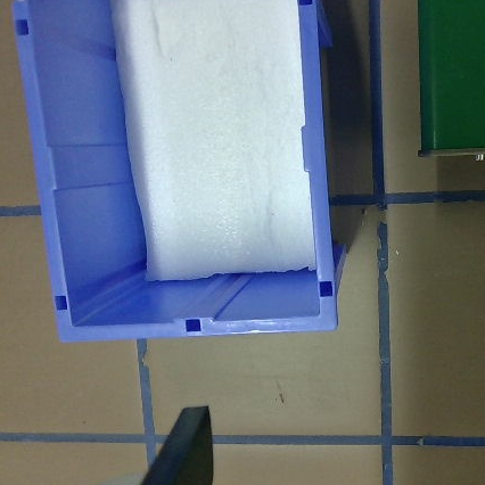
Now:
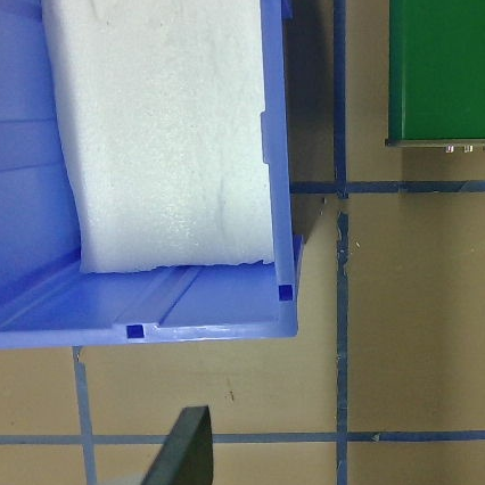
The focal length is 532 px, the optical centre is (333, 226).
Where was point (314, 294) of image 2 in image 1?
[358, 300]
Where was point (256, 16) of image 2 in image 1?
[299, 46]
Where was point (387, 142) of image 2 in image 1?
[420, 153]
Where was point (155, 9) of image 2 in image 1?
[211, 44]
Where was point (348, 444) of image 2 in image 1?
[393, 448]
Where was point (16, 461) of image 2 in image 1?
[88, 458]
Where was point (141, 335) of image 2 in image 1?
[198, 328]
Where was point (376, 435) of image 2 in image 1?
[420, 439]
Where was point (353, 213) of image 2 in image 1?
[392, 222]
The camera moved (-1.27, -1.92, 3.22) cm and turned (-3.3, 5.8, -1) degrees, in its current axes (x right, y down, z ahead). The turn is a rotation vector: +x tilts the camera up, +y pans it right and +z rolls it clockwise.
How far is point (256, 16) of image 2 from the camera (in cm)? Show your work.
Match in image 1: (299, 46)
Lens distortion: small
Corrected for the turn = (299, 46) rotated by (3.3, -5.8, 1) degrees = (247, 8)
Shift in x = 247 − 256 = -9 px, too small to triangulate
Depth by eye ≈ 39.2 cm
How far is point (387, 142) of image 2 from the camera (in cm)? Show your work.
Match in image 1: (420, 153)
Lens distortion: small
Corrected for the turn = (420, 153) rotated by (3.3, -5.8, 1) degrees = (367, 124)
Shift in x = 367 − 387 = -20 px
Pixels from centre = 367 − 333 = 34 px
Depth = (focal length × move right − pixels from centre × move ahead) ÷ shift = (532 × (-1.27) − 34 × 3.22) ÷ (-20) = (-675.64 − 109.48) ÷ (-20) = -785.12 ÷ (-20) = 39.3 cm
